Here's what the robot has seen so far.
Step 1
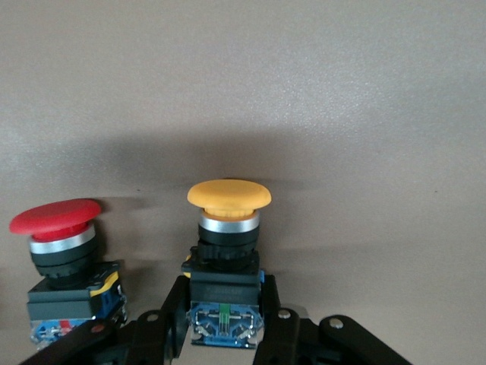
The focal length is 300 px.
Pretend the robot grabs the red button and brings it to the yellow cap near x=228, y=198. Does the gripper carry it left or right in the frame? Right.
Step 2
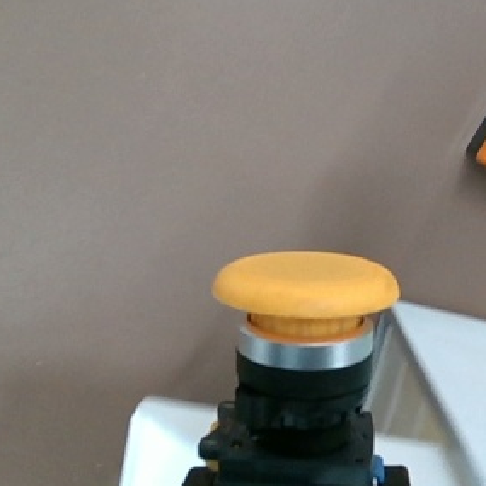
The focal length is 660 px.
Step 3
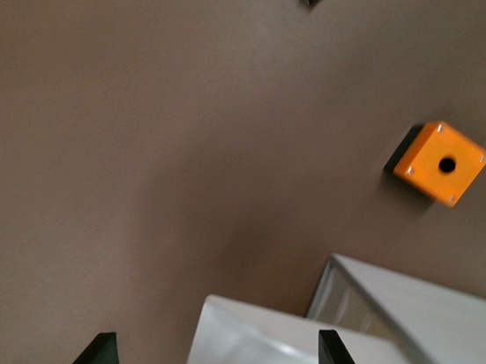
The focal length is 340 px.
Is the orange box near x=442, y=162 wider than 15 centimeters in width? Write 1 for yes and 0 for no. 0
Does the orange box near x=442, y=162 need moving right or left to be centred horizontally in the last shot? Left.
